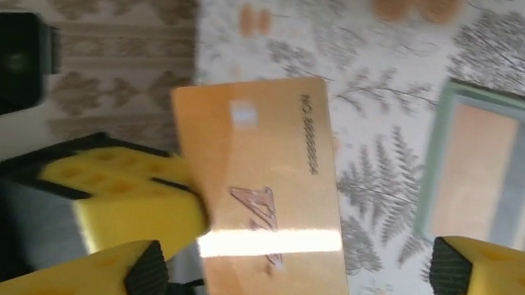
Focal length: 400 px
sideways move needed to align with the gold card, in millimetres? Count right as positive.
Answer:
-11
Please estimate how far the gold card lies ahead of the gripper tips along its pointing axis. (in millimetres)
Answer:
35
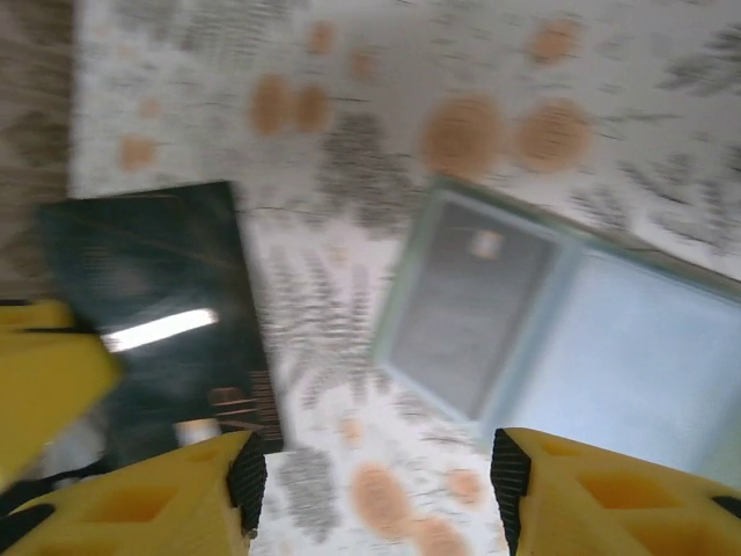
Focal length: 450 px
sideways move needed to align with the holder at (544, 324), in millimetres? Positive means right.
Answer:
67
Please estimate how far the holder at (544, 324) lies ahead of the gripper tips along its pointing axis. (in millimetres)
Answer:
84
